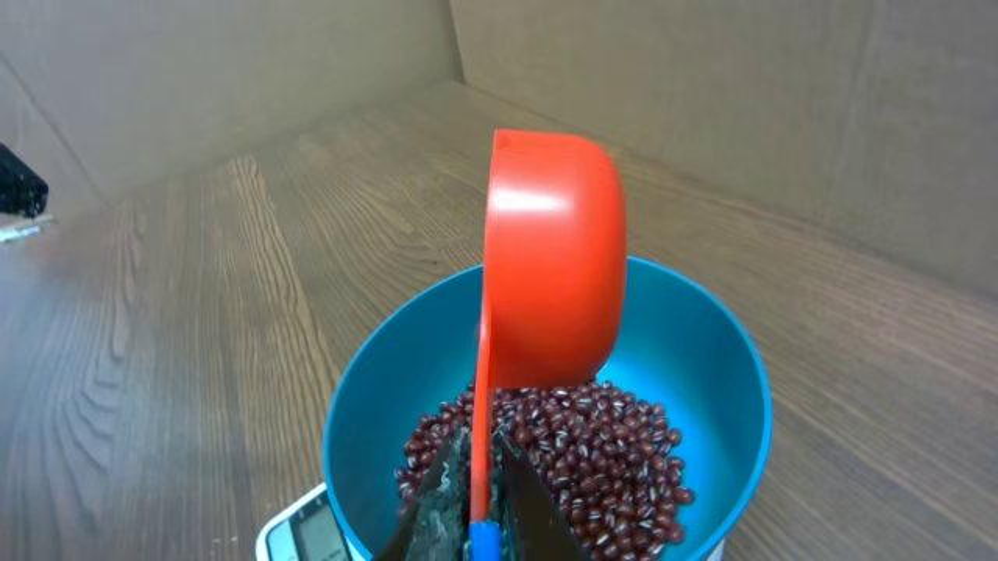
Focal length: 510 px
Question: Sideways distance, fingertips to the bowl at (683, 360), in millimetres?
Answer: Right: 87mm

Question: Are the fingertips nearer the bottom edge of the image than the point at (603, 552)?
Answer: No

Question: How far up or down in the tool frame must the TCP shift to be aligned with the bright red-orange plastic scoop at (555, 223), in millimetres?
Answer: Up: 41mm

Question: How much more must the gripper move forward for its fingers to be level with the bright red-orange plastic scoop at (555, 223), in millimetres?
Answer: About 17mm

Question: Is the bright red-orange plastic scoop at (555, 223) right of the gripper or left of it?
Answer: Right

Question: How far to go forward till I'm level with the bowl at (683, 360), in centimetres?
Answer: About 12.6cm

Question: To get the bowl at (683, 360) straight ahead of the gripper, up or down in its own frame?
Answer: Down

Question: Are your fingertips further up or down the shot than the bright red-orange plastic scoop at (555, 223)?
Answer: Down

